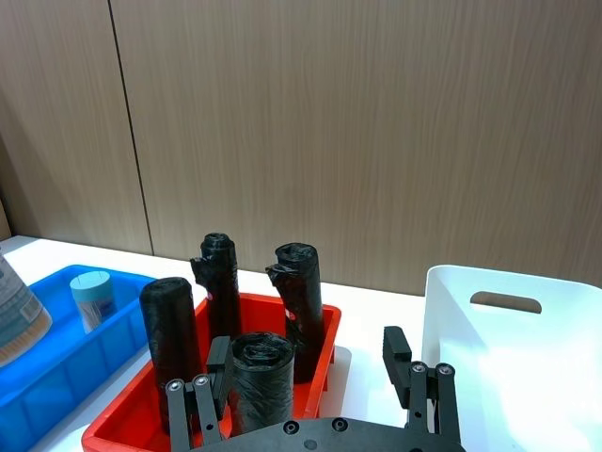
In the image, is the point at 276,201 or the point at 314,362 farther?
the point at 276,201

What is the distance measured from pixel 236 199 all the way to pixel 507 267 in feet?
1.474

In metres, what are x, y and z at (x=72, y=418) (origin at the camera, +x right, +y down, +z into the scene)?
(-0.239, 0.203, 0.388)

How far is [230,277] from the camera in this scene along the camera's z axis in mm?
435

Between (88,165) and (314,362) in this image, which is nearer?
(314,362)

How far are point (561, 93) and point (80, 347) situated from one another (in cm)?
63.7

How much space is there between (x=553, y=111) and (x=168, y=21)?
0.567 metres

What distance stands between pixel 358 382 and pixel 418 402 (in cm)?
34.4

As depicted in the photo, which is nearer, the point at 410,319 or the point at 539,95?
the point at 539,95

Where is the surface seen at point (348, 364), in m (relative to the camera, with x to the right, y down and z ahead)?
(0.062, 0.175, 0.468)

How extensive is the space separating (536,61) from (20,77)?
2.811 feet

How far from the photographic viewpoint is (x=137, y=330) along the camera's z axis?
1.583 ft

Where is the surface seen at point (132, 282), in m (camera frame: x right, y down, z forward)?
(-0.240, 0.081, 0.531)

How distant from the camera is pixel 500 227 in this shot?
0.536 m

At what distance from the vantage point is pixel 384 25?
0.490 metres

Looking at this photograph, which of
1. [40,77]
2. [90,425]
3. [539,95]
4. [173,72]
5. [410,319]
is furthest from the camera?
[40,77]

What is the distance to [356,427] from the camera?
109mm

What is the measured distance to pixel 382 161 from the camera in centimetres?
55.4

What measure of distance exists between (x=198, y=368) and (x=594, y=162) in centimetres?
53.8

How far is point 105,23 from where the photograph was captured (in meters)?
0.604

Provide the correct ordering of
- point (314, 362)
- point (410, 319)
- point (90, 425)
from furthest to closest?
point (410, 319), point (314, 362), point (90, 425)

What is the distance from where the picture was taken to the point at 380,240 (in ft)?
1.968

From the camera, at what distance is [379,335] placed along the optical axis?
0.521 m
